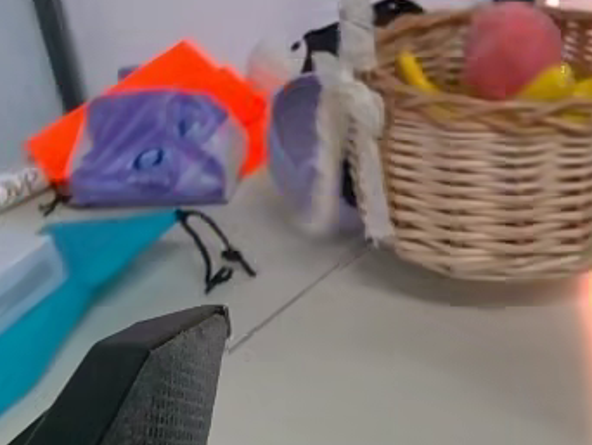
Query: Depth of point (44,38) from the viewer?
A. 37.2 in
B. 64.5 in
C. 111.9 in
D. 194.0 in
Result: A. 37.2 in
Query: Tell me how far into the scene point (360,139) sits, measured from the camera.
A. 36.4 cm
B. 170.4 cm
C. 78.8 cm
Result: A. 36.4 cm
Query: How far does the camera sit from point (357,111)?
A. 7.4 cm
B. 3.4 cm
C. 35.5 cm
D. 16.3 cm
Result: C. 35.5 cm
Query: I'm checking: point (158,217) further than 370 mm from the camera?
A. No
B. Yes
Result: B. Yes
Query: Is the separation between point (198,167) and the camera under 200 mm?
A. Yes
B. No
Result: B. No
